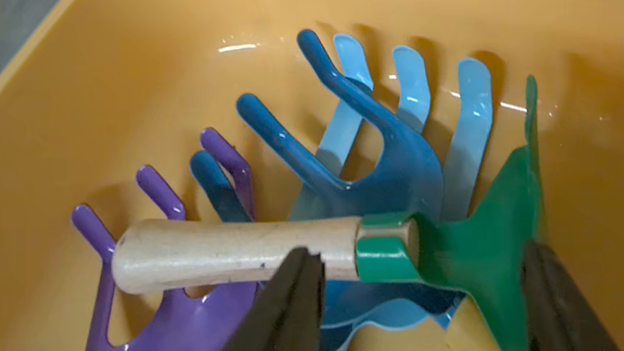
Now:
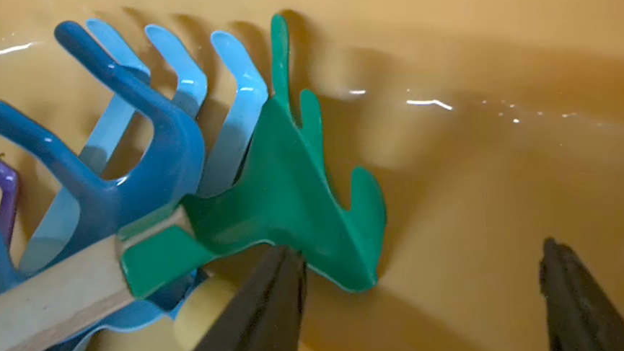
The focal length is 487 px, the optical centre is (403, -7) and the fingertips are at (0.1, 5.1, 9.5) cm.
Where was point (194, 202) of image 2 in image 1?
[423, 224]
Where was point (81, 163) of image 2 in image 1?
[320, 164]
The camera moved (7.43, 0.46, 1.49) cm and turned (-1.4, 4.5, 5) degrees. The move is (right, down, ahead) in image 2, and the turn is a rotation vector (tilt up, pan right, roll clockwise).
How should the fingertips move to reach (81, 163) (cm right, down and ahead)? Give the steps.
Same point in image 1: (320, 164)
Lens distortion: small
With the camera's turn undone = (320, 164) rotated by (1.4, -4.5, -5) degrees = (296, 162)
Parallax in x = 296 − 81 = 215 px
Pixels from centre = 296 − 403 = -107 px
Depth = (focal length × move right − pixels from centre × move ahead) / parallax = (487 × 7.43 − (-107) × 1.49) / 215 = (3618.41 − (-159.43)) / 215 = 3777.84 / 215 = 17.6 cm
Right of the camera ≈ -11.7 cm
Down from the camera ≈ 5.8 cm
From the fingertips = (right, down, depth) − fingertips = (-11.7, 5.8, 17.6) − (0.1, 5.1, 9.5) = (-11.8, 0.7, 8.1) cm
Between the fingers? no
